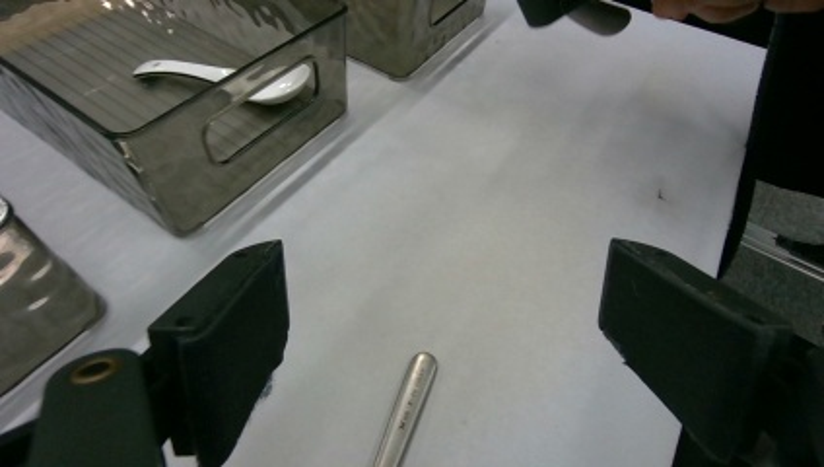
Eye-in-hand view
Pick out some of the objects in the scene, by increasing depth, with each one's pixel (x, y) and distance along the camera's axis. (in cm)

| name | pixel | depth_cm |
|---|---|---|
| transparent gray plastic bin | [45, 304] | 17.6 |
| silver metal utensil handle | [407, 409] | 19.5 |
| transparent gray plastic bin | [179, 150] | 20.0 |
| white spoon | [288, 86] | 28.1 |
| transparent gray plastic bin | [395, 37] | 31.2 |

